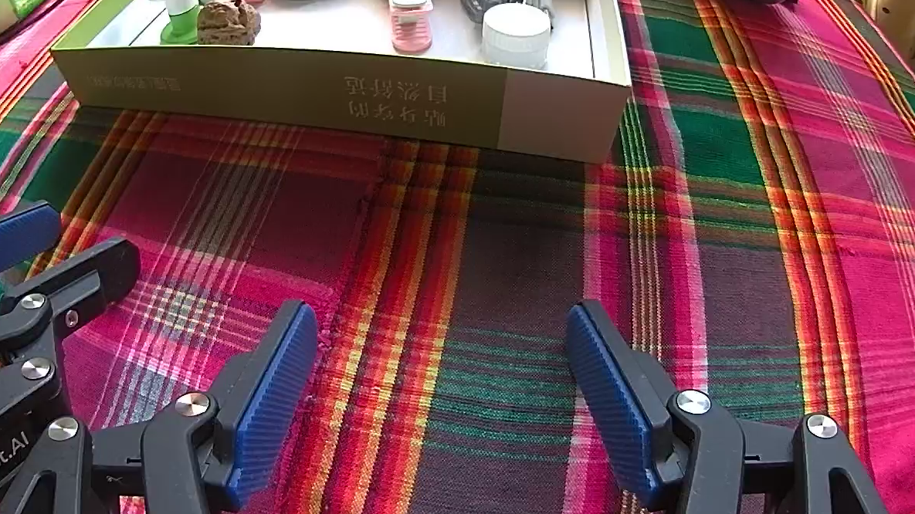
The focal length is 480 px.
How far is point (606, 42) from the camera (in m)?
0.168
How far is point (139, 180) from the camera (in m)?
0.158
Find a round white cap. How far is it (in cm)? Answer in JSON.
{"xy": [516, 32], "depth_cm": 17.6}
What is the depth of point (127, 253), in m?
0.125
